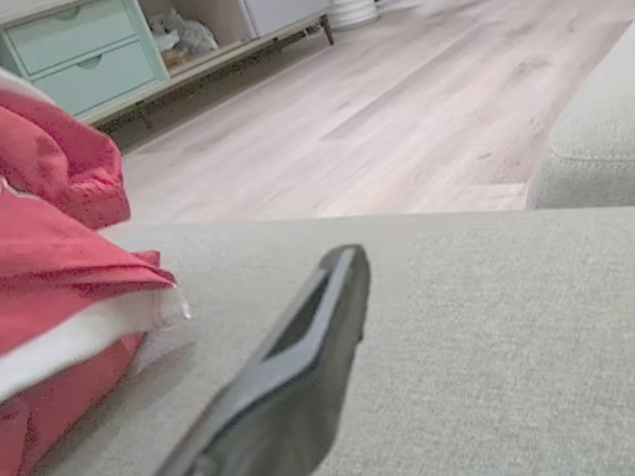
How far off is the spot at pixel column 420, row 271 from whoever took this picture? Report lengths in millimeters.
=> 359 mm
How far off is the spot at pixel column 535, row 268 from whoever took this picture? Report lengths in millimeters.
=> 322 mm
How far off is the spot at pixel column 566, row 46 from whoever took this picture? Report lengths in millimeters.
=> 2003 mm
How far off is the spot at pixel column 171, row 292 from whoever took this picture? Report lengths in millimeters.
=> 346 mm
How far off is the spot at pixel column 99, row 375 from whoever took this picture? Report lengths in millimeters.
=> 330 mm
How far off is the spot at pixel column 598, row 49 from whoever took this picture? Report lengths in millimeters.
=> 1900 mm
